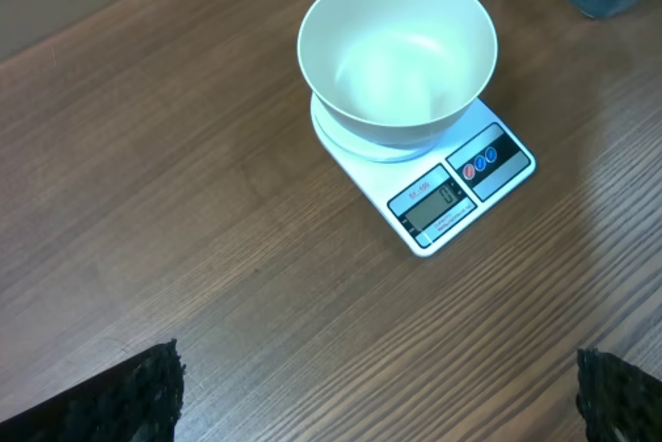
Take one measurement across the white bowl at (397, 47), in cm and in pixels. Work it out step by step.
Real size ~ 16.0 cm
Opposite edges: (300, 63), (494, 63)
Size in the image = 494 - 300 = 194 px
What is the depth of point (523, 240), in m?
0.402
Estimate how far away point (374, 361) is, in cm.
36.7
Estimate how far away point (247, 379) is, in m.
0.363
